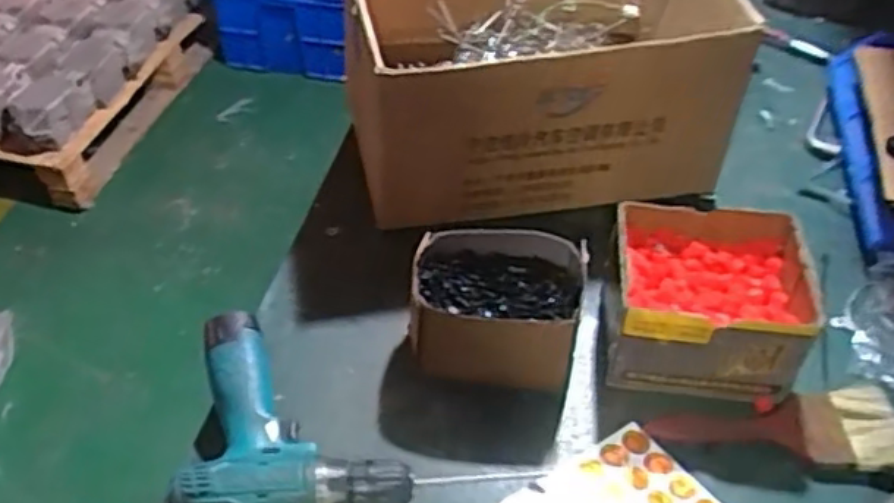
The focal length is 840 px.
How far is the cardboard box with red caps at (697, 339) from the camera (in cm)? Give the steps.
Edges: (606, 302), (821, 302)
Real size ≈ 18.7 cm
Size in pixels = 821 − 606 = 215 px
Depth = focal length × real size ÷ size in pixels = 840 × 18.7 ÷ 215 = 73.1 cm
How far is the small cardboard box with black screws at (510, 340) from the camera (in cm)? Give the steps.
Edges: (411, 282), (584, 282)
Real size ≈ 15.4 cm
Size in pixels = 584 − 411 = 173 px
Depth = focal length × real size ÷ size in pixels = 840 × 15.4 ÷ 173 = 74.8 cm
